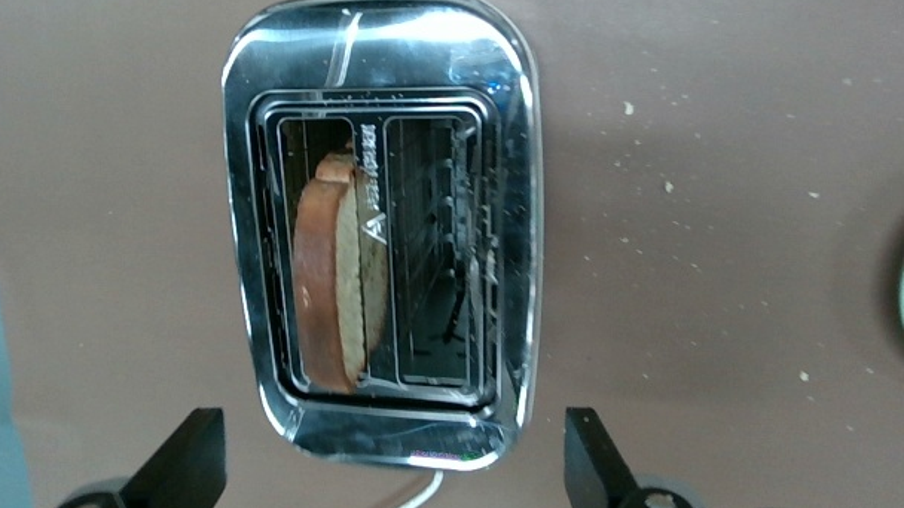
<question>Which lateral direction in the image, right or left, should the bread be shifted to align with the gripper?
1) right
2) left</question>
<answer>1</answer>
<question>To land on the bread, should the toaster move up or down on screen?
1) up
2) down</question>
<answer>2</answer>
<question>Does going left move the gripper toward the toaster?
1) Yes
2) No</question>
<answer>1</answer>
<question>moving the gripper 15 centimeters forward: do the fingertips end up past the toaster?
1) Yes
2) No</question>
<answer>1</answer>
